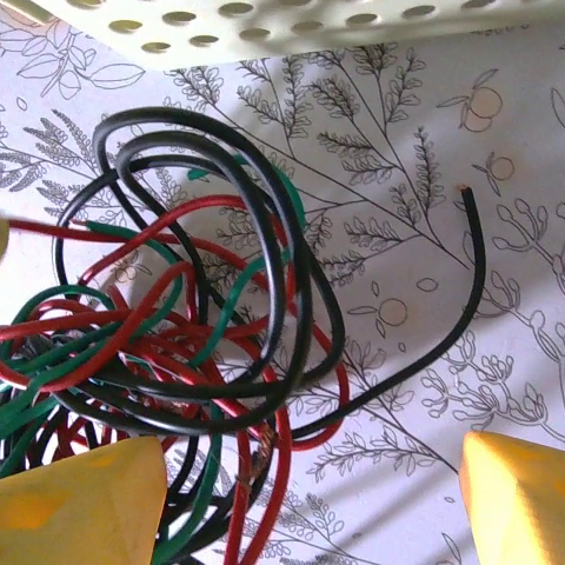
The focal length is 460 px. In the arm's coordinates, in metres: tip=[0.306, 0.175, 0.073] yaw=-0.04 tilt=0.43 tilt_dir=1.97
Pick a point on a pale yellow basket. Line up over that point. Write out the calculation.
Pale yellow basket: at (160, 34)
Going straight down, the gripper lands at: (342, 385)
Gap right in the image ≈ -0.046 m
Gap up in the image ≈ 0.102 m
Image right, in the arm's axes = (cos(yaw), sin(yaw)) = (cos(-0.04), sin(-0.04)) = (0.999, -0.040)
Image up, in the arm's axes = (-sin(yaw), cos(yaw)) = (0.040, 0.999)
Move = gap right × image right + gap up × image up = -0.046 × (0.999, -0.040) + 0.102 × (0.040, 0.999) = (-0.042, 0.104) m
Goal = tip + move = (0.306, 0.175) + (-0.042, 0.104) = (0.264, 0.279) m
Length of the move = √((-0.042)² + 0.104²) = 0.112 m
Already lined up (within 0.02 m)? 0.112 ≥ 0.02, so no
